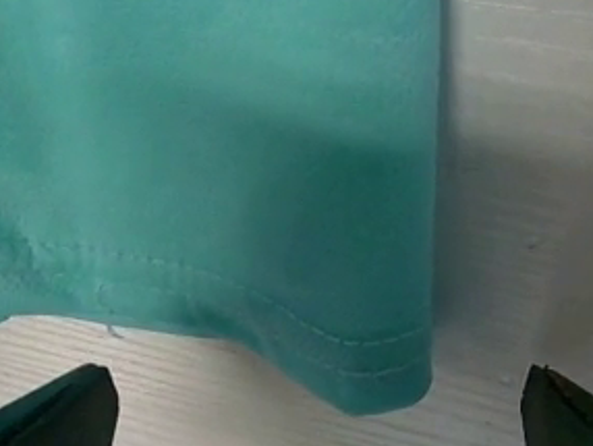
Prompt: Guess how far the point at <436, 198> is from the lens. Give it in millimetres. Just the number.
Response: 135

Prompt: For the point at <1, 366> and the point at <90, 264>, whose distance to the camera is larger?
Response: point at <1, 366>

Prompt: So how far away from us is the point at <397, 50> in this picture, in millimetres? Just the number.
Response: 121

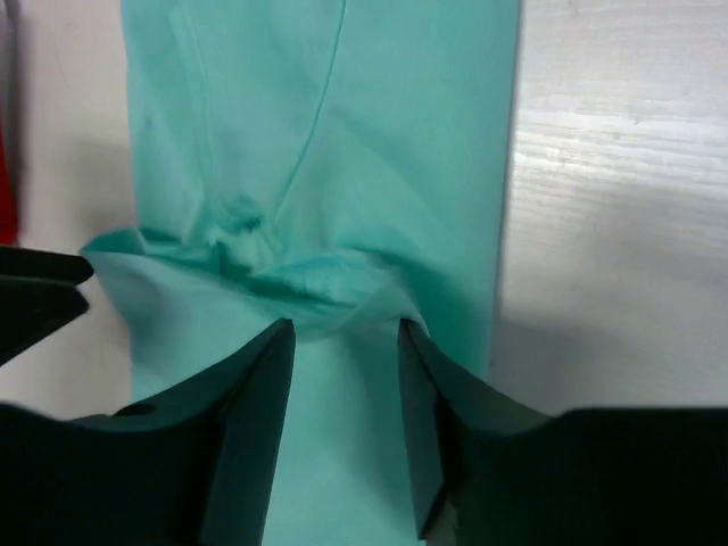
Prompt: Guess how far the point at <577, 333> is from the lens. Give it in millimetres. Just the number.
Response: 169

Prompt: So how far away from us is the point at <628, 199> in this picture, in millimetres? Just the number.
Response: 155

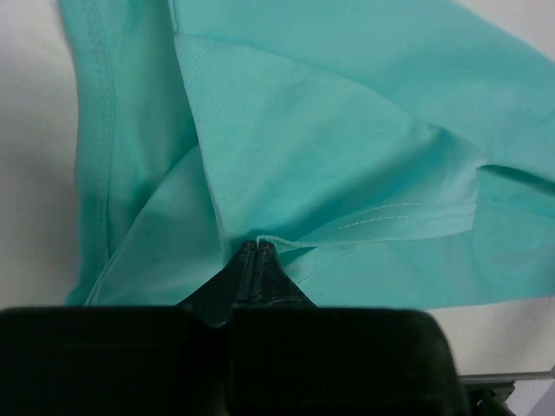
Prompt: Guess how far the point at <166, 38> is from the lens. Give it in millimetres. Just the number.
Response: 147

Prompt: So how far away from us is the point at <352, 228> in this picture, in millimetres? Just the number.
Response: 207

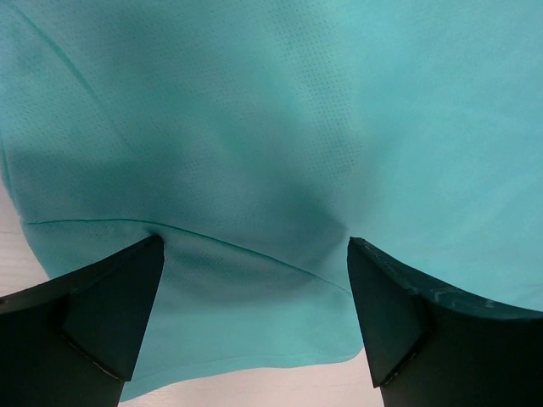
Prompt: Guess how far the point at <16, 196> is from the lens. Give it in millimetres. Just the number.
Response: 127

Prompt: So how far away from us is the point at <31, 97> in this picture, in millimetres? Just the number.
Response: 108

